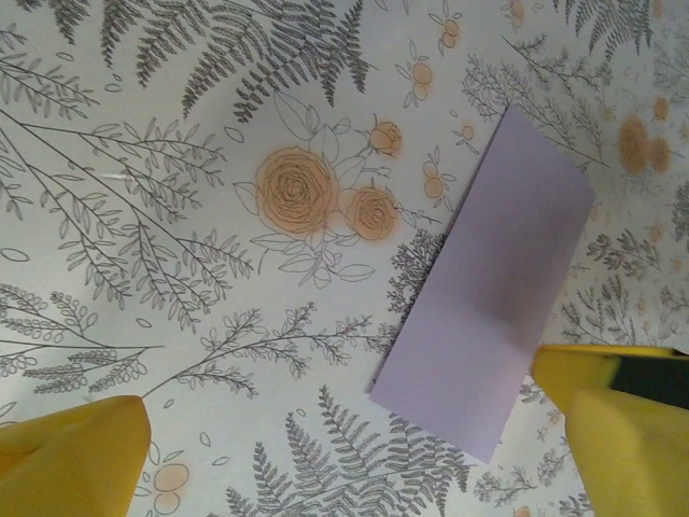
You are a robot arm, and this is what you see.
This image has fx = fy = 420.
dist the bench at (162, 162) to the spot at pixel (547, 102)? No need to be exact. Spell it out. twenty-four centimetres
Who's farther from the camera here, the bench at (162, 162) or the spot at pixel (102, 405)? the bench at (162, 162)
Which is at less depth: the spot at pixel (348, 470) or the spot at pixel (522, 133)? the spot at pixel (348, 470)
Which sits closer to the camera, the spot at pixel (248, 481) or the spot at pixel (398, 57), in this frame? the spot at pixel (248, 481)
